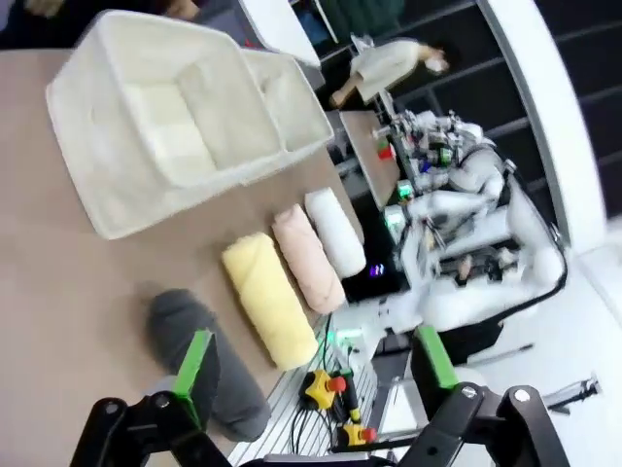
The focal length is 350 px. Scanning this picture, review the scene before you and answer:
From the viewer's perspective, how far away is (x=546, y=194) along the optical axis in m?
3.67

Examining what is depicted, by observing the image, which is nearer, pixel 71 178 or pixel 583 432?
pixel 71 178

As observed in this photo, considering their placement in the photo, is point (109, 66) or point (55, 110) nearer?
point (109, 66)

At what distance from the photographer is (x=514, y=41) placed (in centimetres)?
314.0

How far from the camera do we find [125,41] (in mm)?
335

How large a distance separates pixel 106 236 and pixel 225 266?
0.20 meters

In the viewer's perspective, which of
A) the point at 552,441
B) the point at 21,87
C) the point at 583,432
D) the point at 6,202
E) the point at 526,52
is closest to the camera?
the point at 552,441

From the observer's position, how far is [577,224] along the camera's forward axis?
3420 mm

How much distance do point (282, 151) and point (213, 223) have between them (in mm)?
155

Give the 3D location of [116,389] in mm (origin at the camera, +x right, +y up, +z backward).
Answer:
(-203, -157, -307)

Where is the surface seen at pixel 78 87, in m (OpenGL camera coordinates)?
(-0.250, 0.163, -0.296)

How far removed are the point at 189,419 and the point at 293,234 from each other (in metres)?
0.56

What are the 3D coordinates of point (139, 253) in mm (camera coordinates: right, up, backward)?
(-209, -18, -397)

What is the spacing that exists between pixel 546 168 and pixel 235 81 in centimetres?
432.7

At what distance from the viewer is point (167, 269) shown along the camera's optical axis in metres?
0.43

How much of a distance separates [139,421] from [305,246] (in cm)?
57.4

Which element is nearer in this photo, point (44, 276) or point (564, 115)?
point (44, 276)

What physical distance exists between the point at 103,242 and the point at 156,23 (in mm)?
265

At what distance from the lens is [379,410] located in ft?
3.71

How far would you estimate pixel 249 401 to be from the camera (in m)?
0.38

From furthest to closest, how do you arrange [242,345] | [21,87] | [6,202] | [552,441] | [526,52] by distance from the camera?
1. [526,52]
2. [242,345]
3. [21,87]
4. [6,202]
5. [552,441]

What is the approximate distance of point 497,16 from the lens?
3115 millimetres

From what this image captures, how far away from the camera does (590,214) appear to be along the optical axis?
332.3 cm
